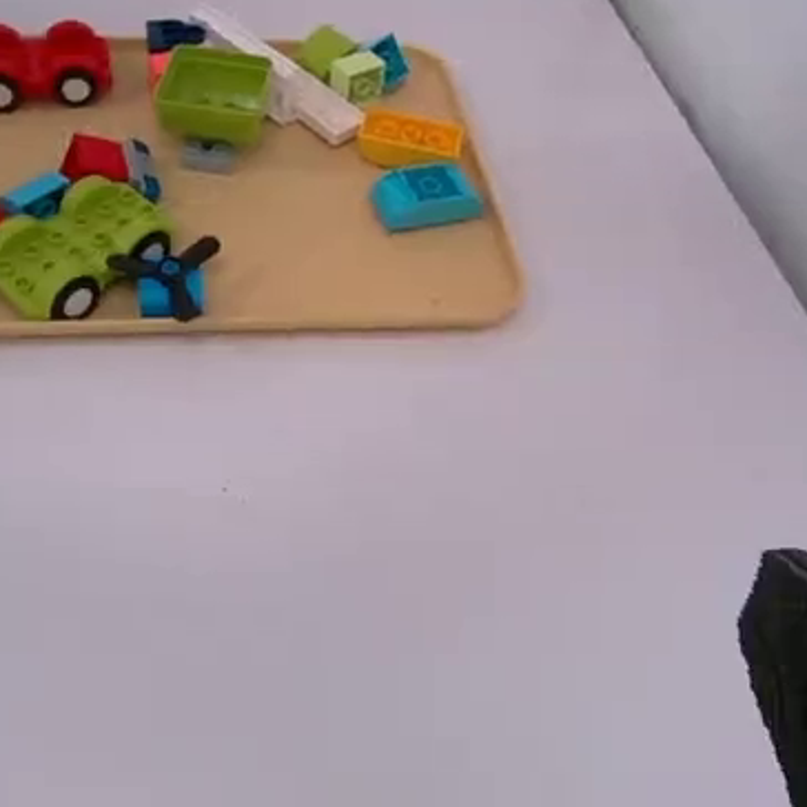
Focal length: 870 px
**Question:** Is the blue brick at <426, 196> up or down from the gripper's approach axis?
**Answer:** Down.

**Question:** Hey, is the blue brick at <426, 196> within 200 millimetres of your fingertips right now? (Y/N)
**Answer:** N.

